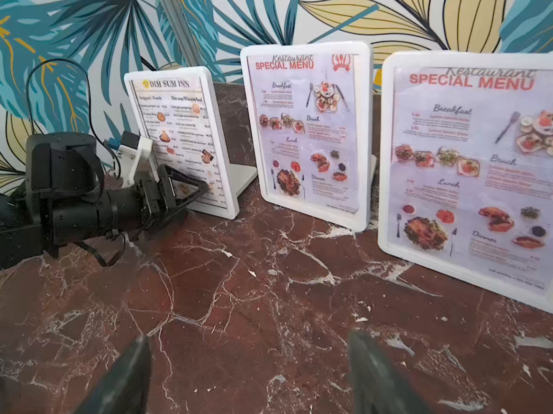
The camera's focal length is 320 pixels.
**Question:** Along the gripper's pointing direction, how far is the fingertip plane from the menu at (x=503, y=137)? Measure in millimeters. A rough figure will do.
**Answer:** 176 millimeters

**Question:** How far should the hand move laterally to line up with the menu at (x=503, y=137)? Measure in millimeters. A rough figure will do.
**Answer:** Right 201 millimeters

